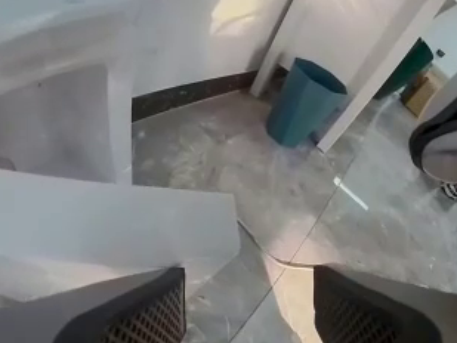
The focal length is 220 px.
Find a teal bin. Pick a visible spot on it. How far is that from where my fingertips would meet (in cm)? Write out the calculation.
Where the fingertips would meet: at (264, 265), depth ≈ 11.0 cm
Teal bin: at (308, 101), depth ≈ 71.1 cm
Ahead = object depth − fingertip depth = 71.1 − 11.0 = 60.1 cm
Right of the fingertips ≈ 18.7 cm
Down from the fingertips ≈ -25.7 cm
Straight-line distance = √(ahead² + right² + down²) = √(60.1² + 18.7² + (-25.7)²) = 68.0 cm
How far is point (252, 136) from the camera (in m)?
0.832
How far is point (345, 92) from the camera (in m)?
0.738
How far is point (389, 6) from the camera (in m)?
0.593
